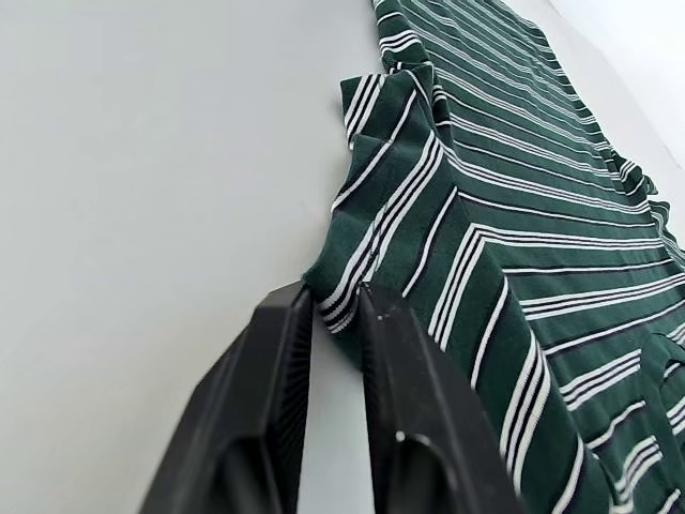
From the camera, the spot at pixel (448, 17) is more distant than the spot at pixel (451, 313) by 14.0 centimetres.
From the camera, the spot at pixel (313, 265) is more distant than the spot at pixel (46, 291) by 3.4 centimetres.
From the spot at pixel (249, 226) to the spot at pixel (451, 313) it is 7.5 centimetres.
The camera's distance to the spot at pixel (249, 226) comes out to 10.5 centimetres.
In this image, the depth of the spot at pixel (665, 402) is roughly 17.6 centimetres.
From the viewpoint of this photo, the spot at pixel (573, 254) is 19.9 centimetres away.
